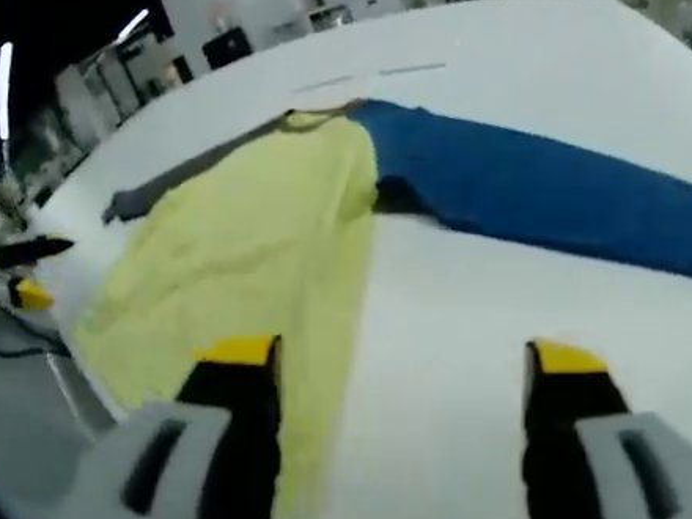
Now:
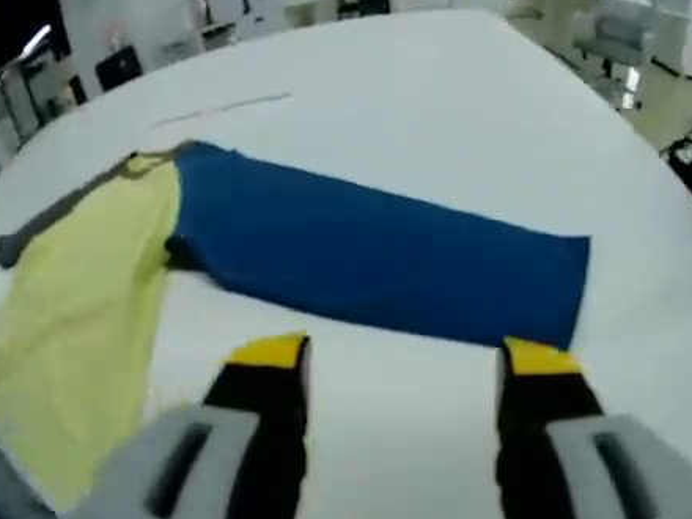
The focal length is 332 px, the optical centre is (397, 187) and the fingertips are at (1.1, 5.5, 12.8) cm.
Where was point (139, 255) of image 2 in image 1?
[337, 198]
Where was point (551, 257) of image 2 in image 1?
out of view
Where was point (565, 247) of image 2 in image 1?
out of view
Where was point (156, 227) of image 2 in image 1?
[352, 172]
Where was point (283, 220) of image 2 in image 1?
[498, 168]
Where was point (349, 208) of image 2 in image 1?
[555, 159]
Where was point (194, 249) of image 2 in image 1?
[414, 191]
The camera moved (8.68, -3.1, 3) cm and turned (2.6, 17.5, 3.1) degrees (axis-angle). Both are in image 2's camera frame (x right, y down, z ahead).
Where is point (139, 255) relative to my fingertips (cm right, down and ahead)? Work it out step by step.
In image 1: (337, 198)
Lens distortion: too large to triangulate
Estimated depth ≈ 21.7 cm
Right of the camera ≈ -22.2 cm
Down from the camera ≈ 5.9 cm
From the fingertips = (right, down, depth) - fingertips = (-22.2, 5.9, 21.7) - (1.1, 5.5, 12.8) = (-23.3, 0.4, 8.9) cm
If I closed now, would that point be between the fingertips? no
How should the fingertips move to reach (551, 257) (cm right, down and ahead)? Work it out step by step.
In image 1: out of view, so can't triangulate
Estimated depth ≈ 19.5 cm
Right of the camera ≈ 9.9 cm
Down from the camera ≈ 4.5 cm
From the fingertips = (right, down, depth) - fingertips = (9.9, 4.5, 19.5) - (1.1, 5.5, 12.8) = (8.8, -1.0, 6.7) cm
If I closed now, would that point be between the fingertips? no
